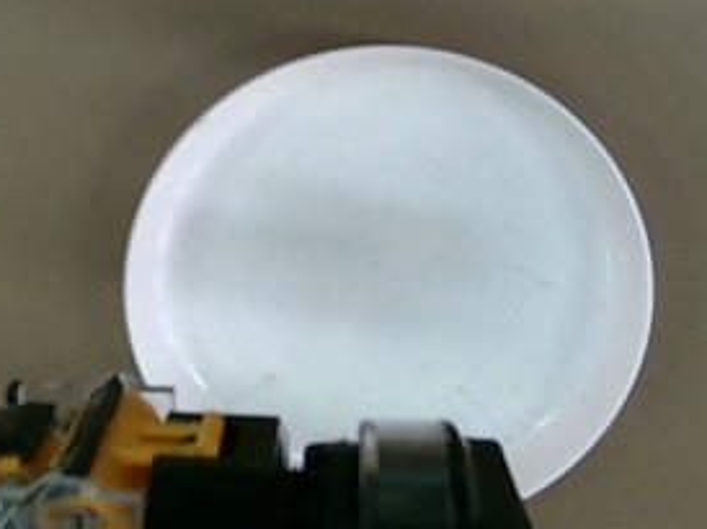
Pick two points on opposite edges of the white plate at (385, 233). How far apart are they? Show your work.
Physical size ≈ 18.0 cm
Edge pixels: (138, 217), (650, 299)
Apparent size = √((650 - 138)² + (299 - 217)²) = 519 px
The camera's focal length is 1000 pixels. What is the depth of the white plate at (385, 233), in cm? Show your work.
Distance from the camera = focal length · physical size / apparent size = 1000 · 18.0 / 519 = 34.7 cm
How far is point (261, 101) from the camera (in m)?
0.343
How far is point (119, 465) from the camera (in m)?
0.127
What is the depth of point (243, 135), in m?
0.351
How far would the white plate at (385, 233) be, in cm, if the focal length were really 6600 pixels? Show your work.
Distance from the camera = focal length · physical size / apparent size = 6600 · 18.0 / 519 = 228.9 cm
